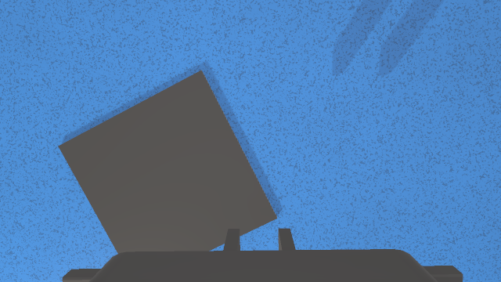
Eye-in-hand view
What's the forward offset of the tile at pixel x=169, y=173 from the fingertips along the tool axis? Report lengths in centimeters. 3.8 cm
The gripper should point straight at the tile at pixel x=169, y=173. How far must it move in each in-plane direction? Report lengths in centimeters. left: 5.2 cm; up: 2.3 cm
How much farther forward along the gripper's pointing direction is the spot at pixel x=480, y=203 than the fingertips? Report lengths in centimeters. 3.7 cm
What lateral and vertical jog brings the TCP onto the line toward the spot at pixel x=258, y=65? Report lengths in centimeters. left: 0.0 cm; up: 8.4 cm
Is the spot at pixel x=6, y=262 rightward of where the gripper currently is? no
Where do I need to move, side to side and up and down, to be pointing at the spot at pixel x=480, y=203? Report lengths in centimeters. right: 12.6 cm; up: 0.6 cm
